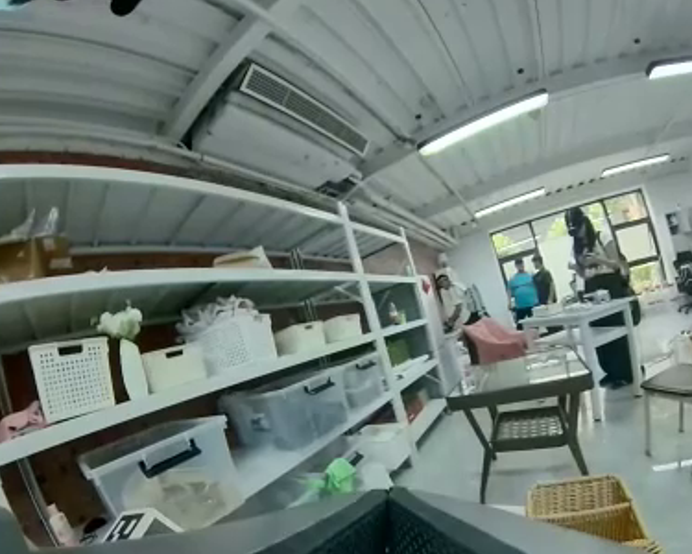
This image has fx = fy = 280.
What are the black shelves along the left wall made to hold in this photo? The shelves are white, and they hold baskets and bins.
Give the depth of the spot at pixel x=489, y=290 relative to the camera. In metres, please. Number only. 4.96
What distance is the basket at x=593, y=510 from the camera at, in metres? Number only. 0.16
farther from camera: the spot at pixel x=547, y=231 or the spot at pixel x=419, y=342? spot at pixel x=547, y=231
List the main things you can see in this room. Shelves, baskets, plastic bins, tables, chairs, people, ceiling lights, windows
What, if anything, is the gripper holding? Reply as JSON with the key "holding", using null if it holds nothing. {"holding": null}
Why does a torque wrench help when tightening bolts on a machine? It lets you tighten each bolt to a set torque, so it is neither too loose nor too tight.
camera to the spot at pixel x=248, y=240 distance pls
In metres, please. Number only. 1.95
